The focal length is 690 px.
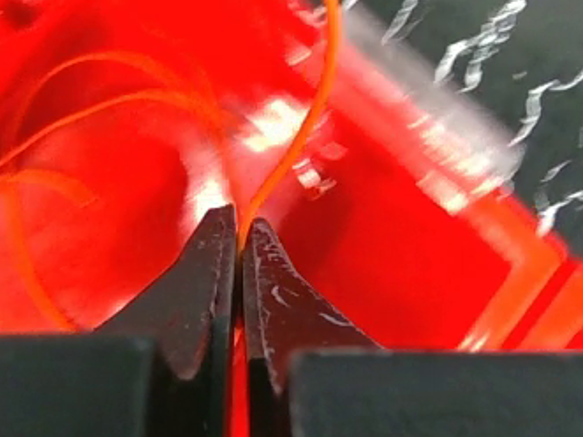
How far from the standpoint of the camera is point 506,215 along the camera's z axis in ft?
0.48

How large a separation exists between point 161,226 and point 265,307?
0.11 meters

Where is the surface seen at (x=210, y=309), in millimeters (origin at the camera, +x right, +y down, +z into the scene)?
(-11, 12, 93)

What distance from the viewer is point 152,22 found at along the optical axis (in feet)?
0.58

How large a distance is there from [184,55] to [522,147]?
0.12 metres

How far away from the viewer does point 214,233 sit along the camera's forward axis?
0.13m

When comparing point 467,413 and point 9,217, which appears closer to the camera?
point 467,413

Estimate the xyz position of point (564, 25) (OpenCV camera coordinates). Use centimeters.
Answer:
(9.1, -6.4, 22.8)

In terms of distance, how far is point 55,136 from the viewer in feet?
0.60

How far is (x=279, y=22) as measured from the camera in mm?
136

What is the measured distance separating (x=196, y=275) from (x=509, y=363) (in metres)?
0.07

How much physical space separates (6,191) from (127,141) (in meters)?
0.04

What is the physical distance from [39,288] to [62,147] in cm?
4.0

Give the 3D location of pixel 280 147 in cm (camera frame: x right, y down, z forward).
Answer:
(-0.3, -2.0, 19.4)

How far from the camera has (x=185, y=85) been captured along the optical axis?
0.609 feet

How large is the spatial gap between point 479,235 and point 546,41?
0.363 feet

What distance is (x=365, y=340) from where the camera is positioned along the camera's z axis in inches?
3.41

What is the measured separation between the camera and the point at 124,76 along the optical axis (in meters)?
0.18

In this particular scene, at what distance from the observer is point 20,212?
7.24 inches

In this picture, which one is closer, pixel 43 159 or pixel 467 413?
pixel 467 413
